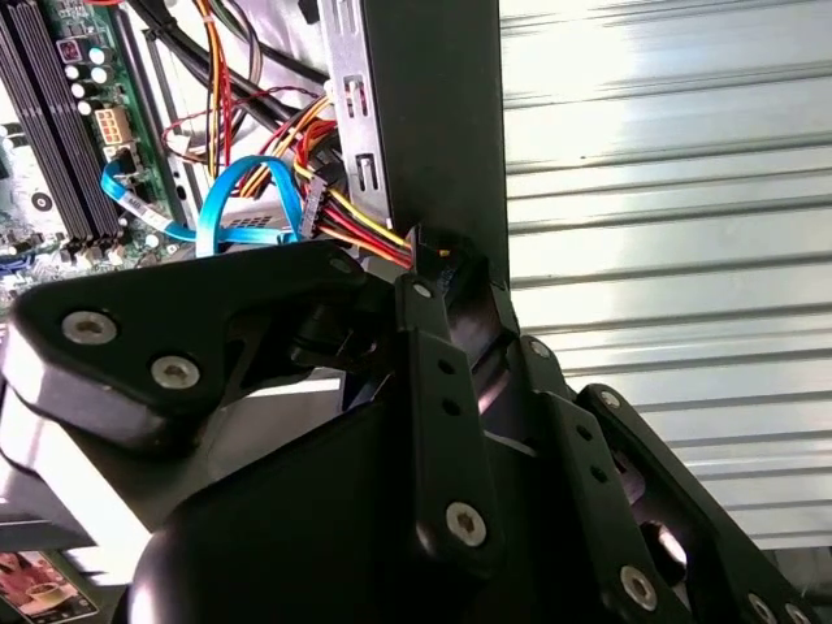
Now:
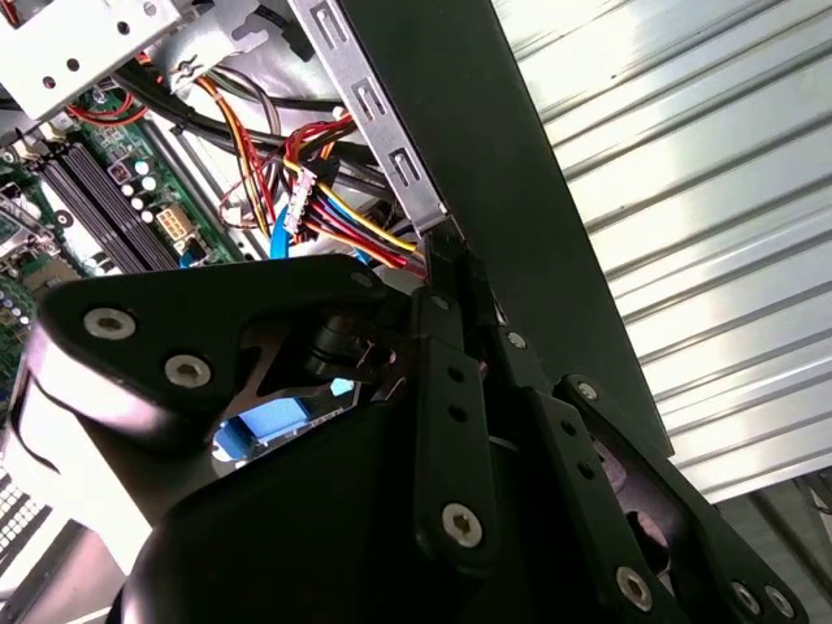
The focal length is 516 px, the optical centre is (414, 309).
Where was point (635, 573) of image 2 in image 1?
on the gripper
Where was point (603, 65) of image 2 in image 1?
[580, 144]
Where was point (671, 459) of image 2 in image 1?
hidden
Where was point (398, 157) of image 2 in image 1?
[364, 161]
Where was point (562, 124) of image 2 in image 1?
[521, 182]
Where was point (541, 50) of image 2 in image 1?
[529, 107]
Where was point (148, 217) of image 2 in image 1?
[85, 109]
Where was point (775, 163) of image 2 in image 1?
[688, 285]
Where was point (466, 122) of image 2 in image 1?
[439, 155]
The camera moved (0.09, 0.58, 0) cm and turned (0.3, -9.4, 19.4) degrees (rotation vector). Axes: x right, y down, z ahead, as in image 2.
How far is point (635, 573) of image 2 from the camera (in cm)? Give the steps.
Same point in image 1: it moves with the camera, so can't triangulate
Estimated depth ≈ 6.8 cm
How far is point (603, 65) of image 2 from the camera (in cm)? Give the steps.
Same point in image 1: (580, 144)
Lens distortion: small
With the camera's turn undone = (580, 144) rotated by (-0.3, 9.4, -19.4) degrees = (608, 74)
Disparity in y = 74 - 65 = 9 px, too small to triangulate
Estimated depth ≈ 29.9 cm
